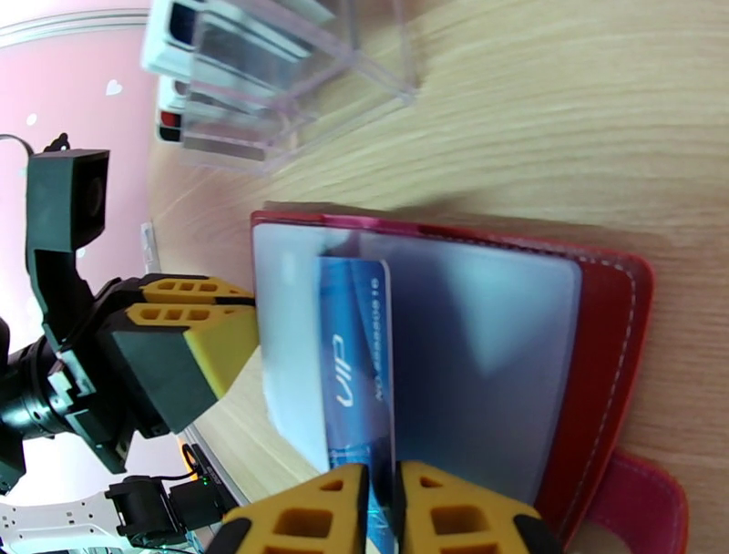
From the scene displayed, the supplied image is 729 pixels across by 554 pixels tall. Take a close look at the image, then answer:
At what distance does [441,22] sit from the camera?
3.22 inches

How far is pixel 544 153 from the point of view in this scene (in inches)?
2.77

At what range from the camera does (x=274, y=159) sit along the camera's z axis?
157 mm

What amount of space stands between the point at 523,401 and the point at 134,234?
2.219 feet

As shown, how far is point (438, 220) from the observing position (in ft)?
0.312

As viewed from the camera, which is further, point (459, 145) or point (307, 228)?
point (307, 228)

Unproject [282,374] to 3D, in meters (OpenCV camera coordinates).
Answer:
(-0.039, 0.037, 0.153)

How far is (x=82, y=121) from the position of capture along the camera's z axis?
46.7cm

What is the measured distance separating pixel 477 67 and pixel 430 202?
0.122 ft

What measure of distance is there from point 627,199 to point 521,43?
0.136 ft

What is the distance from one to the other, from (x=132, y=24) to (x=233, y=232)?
0.667 m

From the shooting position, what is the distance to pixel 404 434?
0.104m

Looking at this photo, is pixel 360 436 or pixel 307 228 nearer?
pixel 360 436

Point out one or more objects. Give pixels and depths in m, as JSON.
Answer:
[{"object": "pocket sheet", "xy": [290, 328], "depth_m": 0.141}, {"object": "blue card", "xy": [354, 364], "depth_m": 0.090}]

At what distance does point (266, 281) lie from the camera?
153 millimetres

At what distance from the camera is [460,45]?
8.0 centimetres

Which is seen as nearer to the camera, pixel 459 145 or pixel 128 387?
pixel 459 145

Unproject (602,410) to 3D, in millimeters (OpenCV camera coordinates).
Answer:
(45, 24, 63)
